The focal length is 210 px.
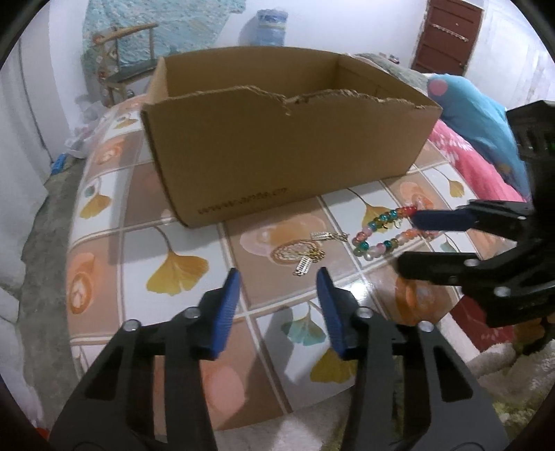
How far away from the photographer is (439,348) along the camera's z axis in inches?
1.93

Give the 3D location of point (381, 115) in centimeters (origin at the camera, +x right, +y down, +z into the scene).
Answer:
(8.5, -8.8, 14.8)

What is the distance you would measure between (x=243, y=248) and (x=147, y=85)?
185.2 centimetres

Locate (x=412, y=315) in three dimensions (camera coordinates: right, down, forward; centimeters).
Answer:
(11.4, 8.1, 14.3)

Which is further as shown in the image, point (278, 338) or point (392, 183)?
point (392, 183)

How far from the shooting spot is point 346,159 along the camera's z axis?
18.0 centimetres

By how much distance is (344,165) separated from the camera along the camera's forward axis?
0.187 metres

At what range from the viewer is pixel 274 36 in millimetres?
1223

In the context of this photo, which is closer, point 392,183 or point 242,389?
point 242,389

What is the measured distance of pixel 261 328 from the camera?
13.1 centimetres

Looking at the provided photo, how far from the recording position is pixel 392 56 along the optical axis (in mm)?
896

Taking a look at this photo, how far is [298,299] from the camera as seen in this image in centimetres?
14.7

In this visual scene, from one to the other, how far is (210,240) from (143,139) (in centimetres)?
20.7

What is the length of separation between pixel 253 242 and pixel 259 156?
70 mm

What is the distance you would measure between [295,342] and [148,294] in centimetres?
11.2

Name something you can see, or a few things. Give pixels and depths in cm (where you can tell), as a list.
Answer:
- chair [121,56]
- box [284,156]: 14.9 cm
- gold chain [298,253]

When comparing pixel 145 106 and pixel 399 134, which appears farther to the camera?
pixel 399 134

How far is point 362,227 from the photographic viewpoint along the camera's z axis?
0.638 ft
